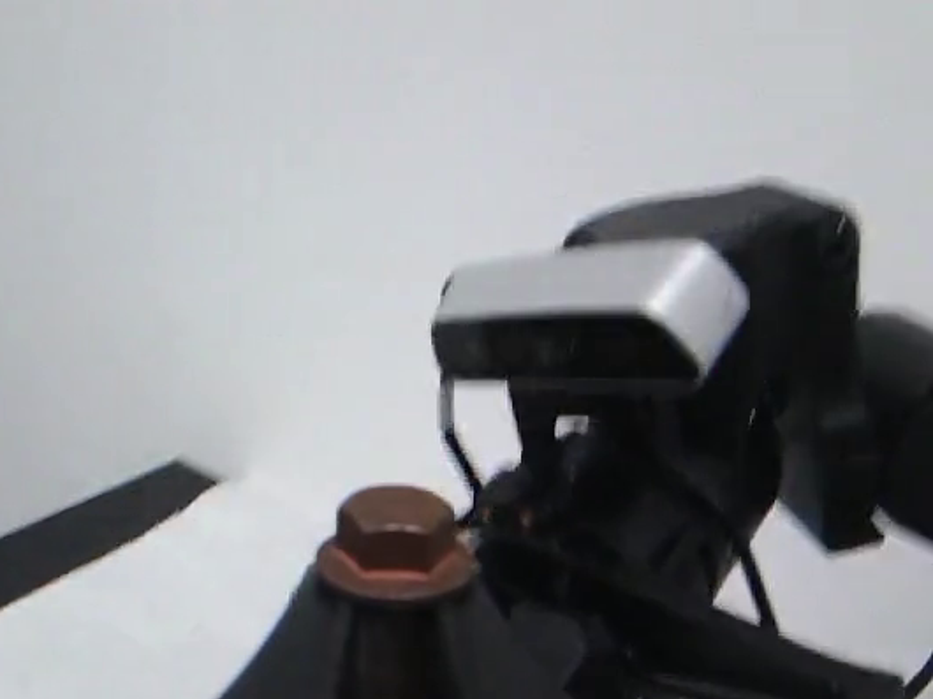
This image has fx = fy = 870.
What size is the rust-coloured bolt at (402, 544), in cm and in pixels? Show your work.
Physical size ≈ 1.9 cm
Edge pixels: (323, 544), (463, 544)
Size in pixels = 463 − 323 = 140 px
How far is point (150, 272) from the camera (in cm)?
82.7
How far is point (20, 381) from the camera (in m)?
0.94
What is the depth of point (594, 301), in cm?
19.6
